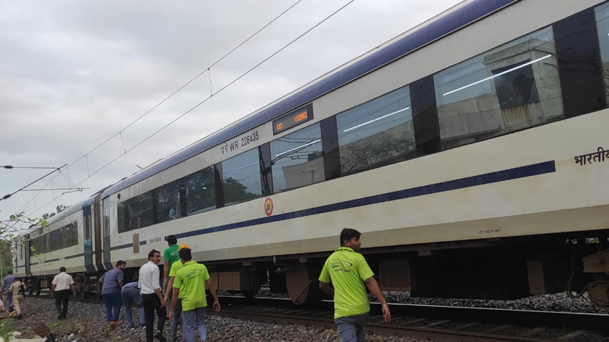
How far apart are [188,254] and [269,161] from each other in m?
2.49

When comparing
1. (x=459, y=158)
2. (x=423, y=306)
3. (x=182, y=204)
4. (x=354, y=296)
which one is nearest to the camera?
(x=354, y=296)

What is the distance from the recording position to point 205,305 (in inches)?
294

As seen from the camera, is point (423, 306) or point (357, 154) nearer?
point (357, 154)

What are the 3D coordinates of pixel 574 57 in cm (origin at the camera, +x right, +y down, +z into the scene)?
(247, -104, 496)

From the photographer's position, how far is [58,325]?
12773mm

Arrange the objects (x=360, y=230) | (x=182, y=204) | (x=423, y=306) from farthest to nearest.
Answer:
(x=182, y=204) → (x=423, y=306) → (x=360, y=230)

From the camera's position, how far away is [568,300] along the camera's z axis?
28.5 feet

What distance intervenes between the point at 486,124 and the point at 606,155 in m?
1.34

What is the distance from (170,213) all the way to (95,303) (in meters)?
6.72

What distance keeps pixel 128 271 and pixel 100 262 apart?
2.39m

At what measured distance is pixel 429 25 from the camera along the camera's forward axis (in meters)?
6.51

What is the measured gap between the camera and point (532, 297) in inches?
364

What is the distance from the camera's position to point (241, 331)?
28.0 feet

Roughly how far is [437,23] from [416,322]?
391 centimetres

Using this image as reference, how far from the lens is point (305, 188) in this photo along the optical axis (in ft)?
27.2

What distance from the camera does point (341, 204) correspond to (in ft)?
24.7

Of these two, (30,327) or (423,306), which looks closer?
(423,306)

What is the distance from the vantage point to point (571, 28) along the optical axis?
498 cm

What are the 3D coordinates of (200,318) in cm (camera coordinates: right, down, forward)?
(-144, 204, 745)

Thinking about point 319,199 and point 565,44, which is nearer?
point 565,44

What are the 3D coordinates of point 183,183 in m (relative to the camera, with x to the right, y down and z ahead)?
(-2.72, 0.27, 12.13)

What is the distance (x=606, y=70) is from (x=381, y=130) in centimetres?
285
